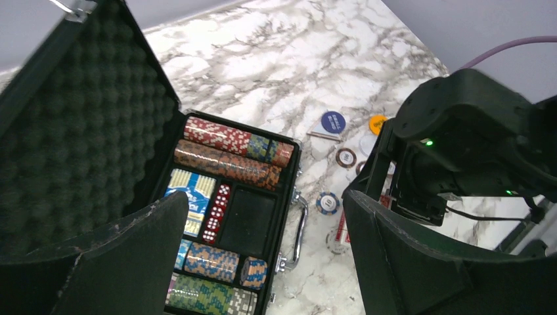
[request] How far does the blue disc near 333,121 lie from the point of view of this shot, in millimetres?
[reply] about 546 millimetres
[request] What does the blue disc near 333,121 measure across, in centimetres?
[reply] about 4.7 centimetres
